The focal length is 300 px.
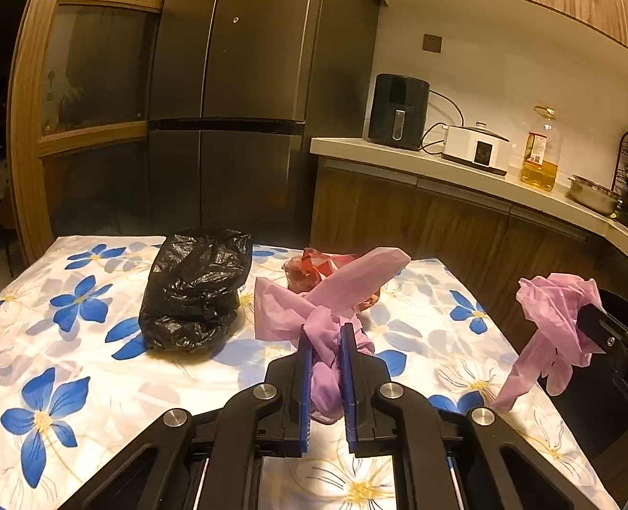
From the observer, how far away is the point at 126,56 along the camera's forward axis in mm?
858

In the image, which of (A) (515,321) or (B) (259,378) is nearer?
(B) (259,378)

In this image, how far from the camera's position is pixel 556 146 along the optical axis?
817mm

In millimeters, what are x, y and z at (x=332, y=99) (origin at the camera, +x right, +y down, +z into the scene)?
(61, -546, 939)

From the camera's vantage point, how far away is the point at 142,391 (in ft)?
0.650

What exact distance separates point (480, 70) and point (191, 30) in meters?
1.218

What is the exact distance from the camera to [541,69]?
33.45 inches

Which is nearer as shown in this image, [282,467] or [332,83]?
[282,467]

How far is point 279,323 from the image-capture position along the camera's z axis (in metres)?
0.127

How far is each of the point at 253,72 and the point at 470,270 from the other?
89.9cm

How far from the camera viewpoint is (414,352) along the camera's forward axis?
0.946 feet

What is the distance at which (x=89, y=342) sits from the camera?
227mm

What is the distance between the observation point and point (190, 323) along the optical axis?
24.2 cm

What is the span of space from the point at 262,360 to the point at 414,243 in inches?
28.87

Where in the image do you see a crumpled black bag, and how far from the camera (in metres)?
[195,290], 0.245 metres

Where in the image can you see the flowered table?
[66,381]

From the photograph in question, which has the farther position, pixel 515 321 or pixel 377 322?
pixel 515 321

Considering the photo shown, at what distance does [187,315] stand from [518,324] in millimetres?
1000

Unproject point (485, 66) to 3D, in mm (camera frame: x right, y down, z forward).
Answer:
(768, -873, 978)

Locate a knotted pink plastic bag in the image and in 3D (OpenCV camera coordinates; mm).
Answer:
(329,295), at (7, 19, 137)
